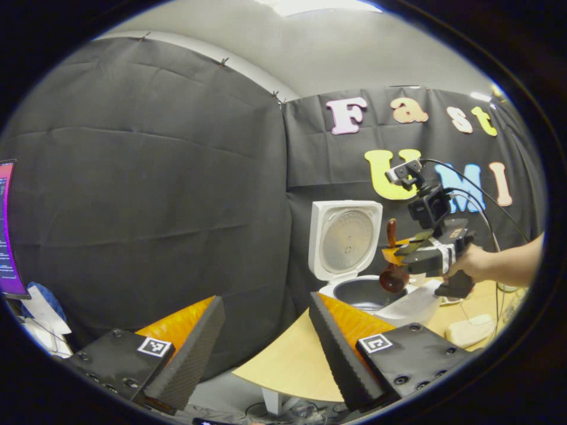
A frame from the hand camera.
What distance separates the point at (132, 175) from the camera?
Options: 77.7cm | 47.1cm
47.1cm
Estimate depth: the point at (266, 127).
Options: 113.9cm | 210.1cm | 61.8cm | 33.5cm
113.9cm
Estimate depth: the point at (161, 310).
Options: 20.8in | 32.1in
20.8in
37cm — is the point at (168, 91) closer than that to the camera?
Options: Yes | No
No
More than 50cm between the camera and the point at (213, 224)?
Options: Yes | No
Yes
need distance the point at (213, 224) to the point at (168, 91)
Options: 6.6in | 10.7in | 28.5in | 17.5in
28.5in
